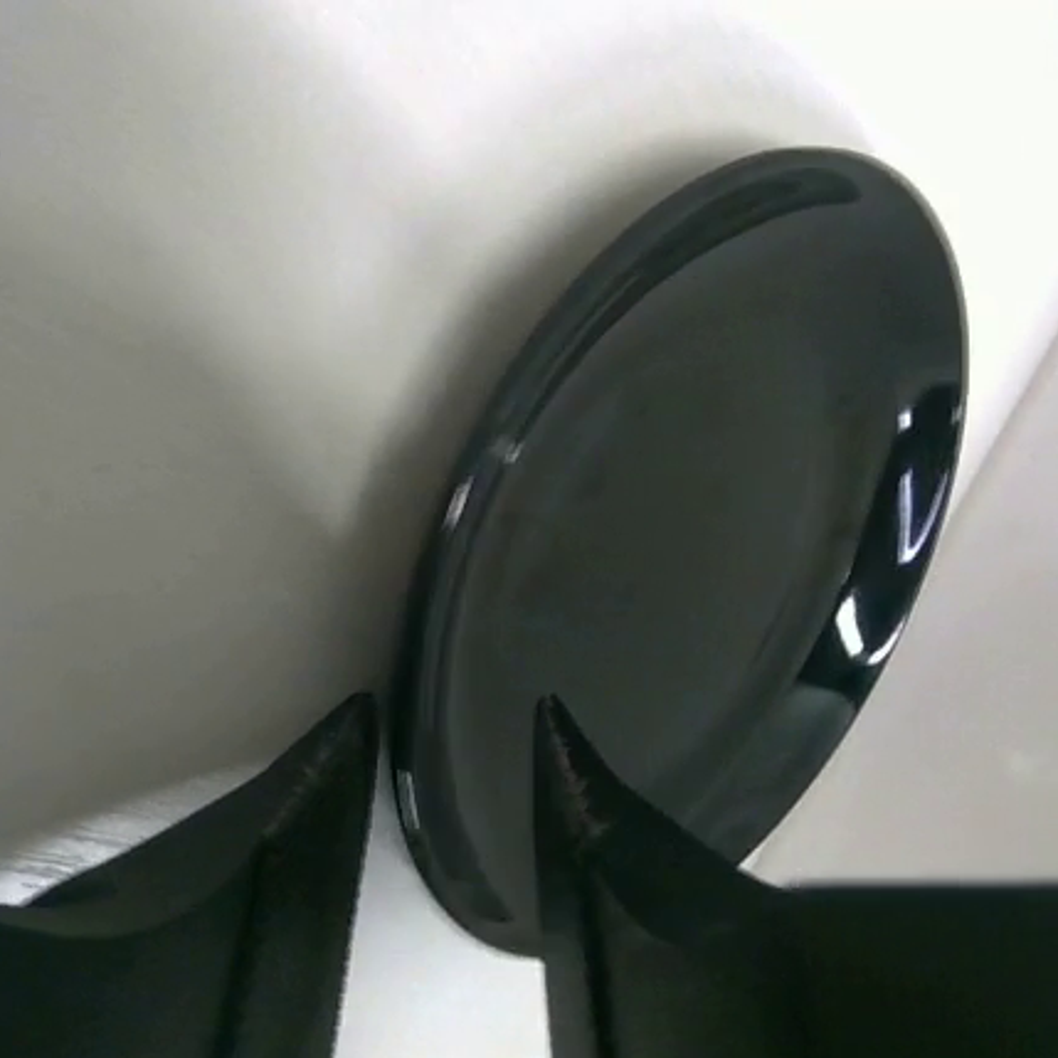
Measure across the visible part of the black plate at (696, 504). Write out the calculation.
Actual span ≈ 15.2 cm
Edges: (469, 931), (886, 170)
Span in pixels = sqrt((886 - 469)^2 + (931 - 170)^2) = 868 px
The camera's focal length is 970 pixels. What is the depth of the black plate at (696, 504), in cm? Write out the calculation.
Distance from the camera = focal length * actual span / span in pixels = 970 * 15.2 / 868 = 17.0 cm
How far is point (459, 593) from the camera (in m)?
0.142
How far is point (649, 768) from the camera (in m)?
0.200
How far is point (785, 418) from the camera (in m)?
0.184
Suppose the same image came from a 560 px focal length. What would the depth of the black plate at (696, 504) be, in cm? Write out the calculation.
Distance from the camera = focal length * actual span / span in pixels = 560 * 15.2 / 868 = 9.8 cm
